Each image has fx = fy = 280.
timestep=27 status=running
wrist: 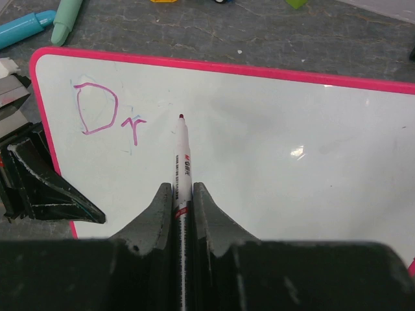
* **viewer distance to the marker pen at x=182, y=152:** 15.3 cm
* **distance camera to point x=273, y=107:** 20.4 cm
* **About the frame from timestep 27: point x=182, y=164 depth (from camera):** 14.4 cm
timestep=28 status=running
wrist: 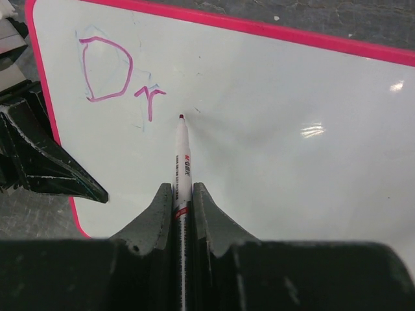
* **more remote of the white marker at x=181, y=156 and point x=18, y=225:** point x=18, y=225
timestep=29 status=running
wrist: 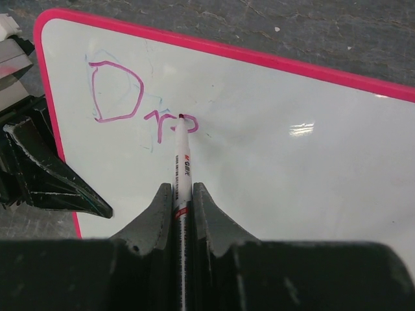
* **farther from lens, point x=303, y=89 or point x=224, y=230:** point x=303, y=89
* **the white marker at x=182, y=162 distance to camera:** 14.5 cm
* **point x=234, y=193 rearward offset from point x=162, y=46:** 4.8 cm
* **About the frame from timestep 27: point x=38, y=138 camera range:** 28.1 cm
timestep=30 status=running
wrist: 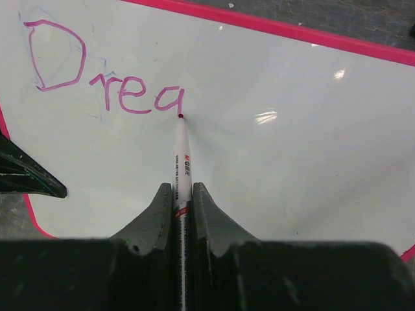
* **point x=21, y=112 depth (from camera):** 21.0 cm
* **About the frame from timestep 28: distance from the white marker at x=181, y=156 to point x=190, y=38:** 7.1 cm
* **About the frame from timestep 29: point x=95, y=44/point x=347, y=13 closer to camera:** point x=95, y=44
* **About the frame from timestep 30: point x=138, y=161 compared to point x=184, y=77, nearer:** point x=184, y=77
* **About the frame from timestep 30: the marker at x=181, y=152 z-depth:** 15.2 cm
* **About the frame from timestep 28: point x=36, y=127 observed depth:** 23.8 cm
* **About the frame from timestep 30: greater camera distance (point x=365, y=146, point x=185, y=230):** point x=365, y=146
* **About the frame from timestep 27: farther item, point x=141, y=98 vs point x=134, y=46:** point x=134, y=46
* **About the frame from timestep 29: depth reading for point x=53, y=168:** 24.3 cm
